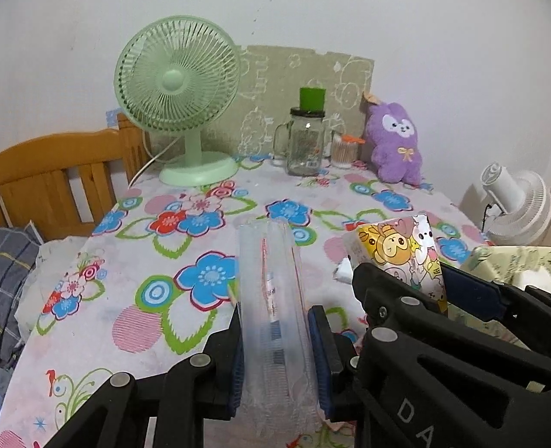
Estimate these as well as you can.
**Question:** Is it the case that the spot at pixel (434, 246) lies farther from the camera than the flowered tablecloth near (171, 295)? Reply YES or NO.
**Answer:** NO

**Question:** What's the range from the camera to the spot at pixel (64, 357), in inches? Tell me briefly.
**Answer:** From the lens, the spot at pixel (64, 357) is about 7 in away.

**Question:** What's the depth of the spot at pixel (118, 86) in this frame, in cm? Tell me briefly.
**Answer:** The depth of the spot at pixel (118, 86) is 36 cm.

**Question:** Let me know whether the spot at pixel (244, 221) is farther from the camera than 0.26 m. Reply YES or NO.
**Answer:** YES

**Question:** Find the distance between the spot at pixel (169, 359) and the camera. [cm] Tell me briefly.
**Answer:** The spot at pixel (169, 359) is at a depth of 20 cm.

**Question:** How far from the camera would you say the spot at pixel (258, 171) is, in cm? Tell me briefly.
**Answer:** The spot at pixel (258, 171) is at a depth of 58 cm.

